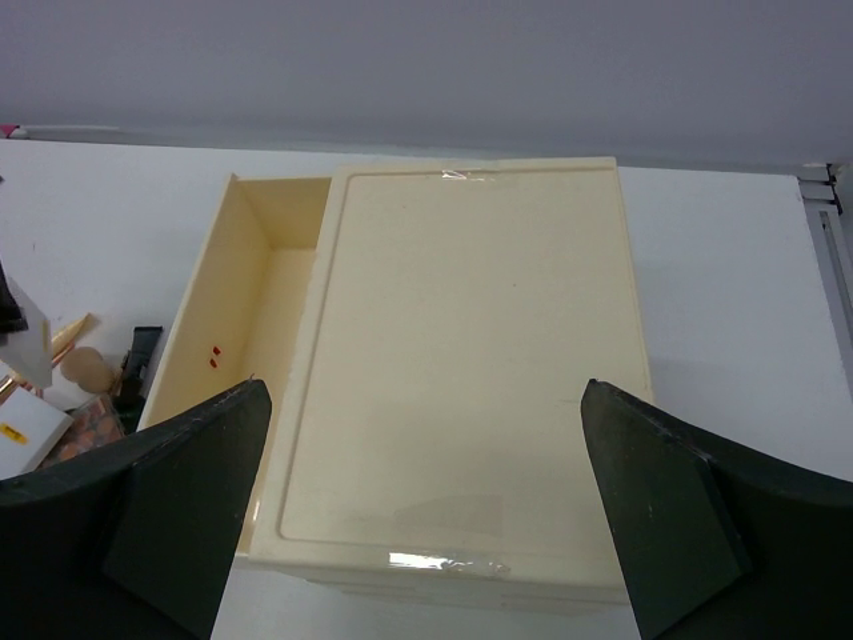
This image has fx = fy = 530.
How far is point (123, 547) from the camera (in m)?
0.080
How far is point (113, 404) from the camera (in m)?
0.515
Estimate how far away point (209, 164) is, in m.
0.697
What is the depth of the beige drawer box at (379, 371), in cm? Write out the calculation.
True size: about 23.6 cm
Edges: (163, 358), (649, 389)
Size in the image = sqrt((649 - 163)^2 + (389 - 358)^2) = 487 px
Distance = focal length * true size / size in the image = 530 * 23.6 / 487 = 25.7 cm
